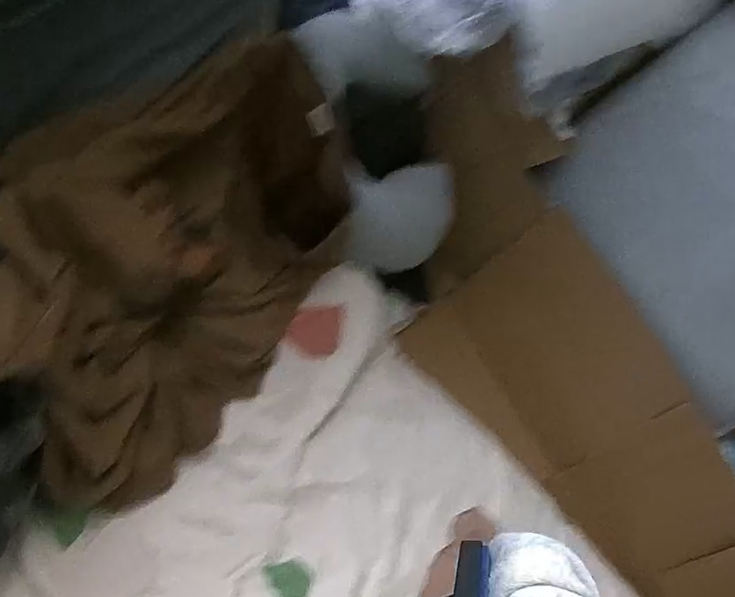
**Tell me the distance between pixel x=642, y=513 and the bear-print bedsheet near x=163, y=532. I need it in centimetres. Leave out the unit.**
60

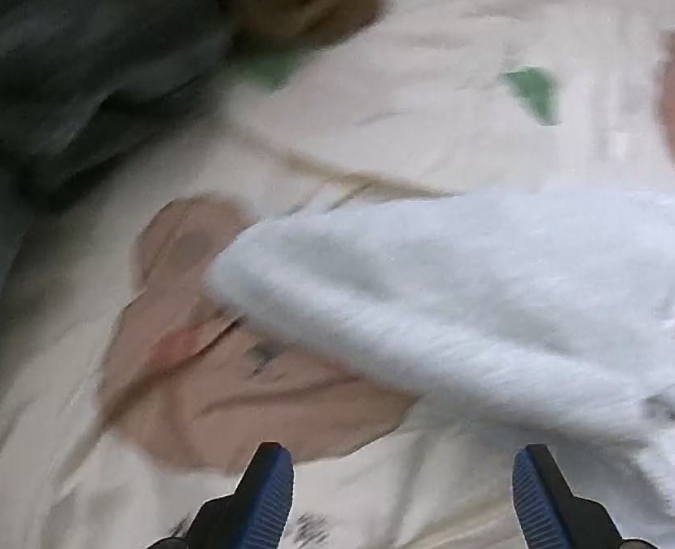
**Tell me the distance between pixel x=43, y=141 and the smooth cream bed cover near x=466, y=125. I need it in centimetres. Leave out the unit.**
26

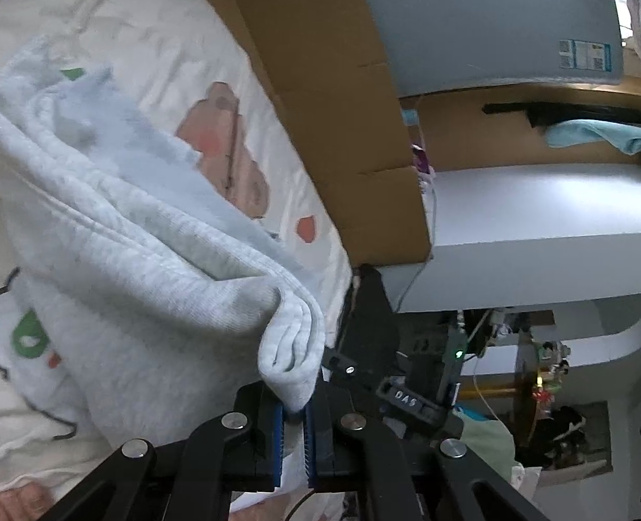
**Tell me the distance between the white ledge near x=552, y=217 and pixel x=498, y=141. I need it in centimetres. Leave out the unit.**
26

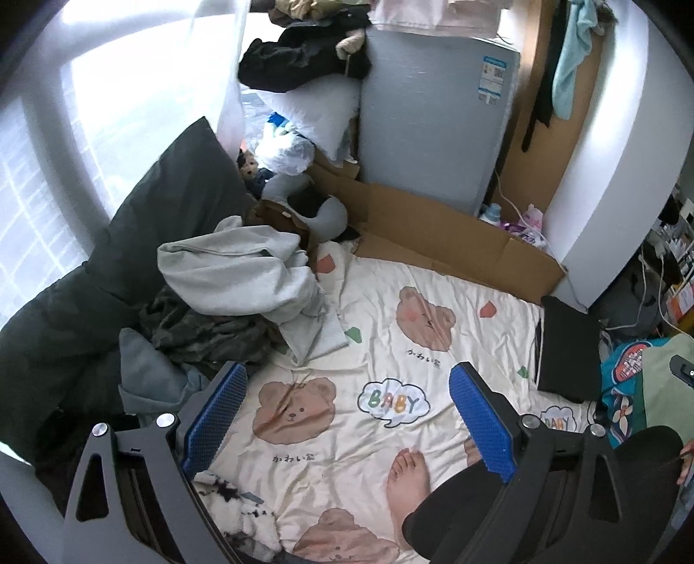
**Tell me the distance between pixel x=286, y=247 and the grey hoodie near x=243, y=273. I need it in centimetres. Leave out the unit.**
15

